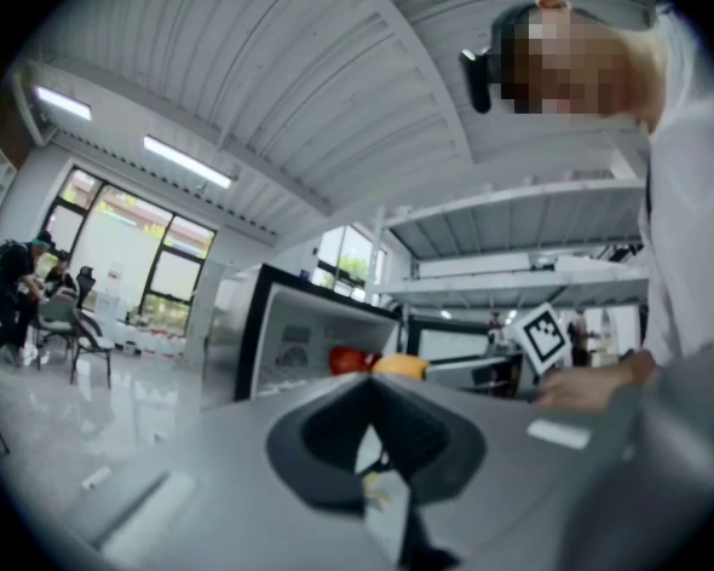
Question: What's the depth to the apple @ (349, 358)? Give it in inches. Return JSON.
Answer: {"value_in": 15.5}

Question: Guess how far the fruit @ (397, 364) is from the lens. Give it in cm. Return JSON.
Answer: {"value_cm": 21.3}

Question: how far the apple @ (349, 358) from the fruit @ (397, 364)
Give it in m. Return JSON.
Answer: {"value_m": 0.205}

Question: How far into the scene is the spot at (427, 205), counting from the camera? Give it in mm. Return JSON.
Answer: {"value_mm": 2046}

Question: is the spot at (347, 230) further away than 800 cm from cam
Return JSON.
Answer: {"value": false}

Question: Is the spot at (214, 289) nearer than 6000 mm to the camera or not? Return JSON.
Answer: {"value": true}

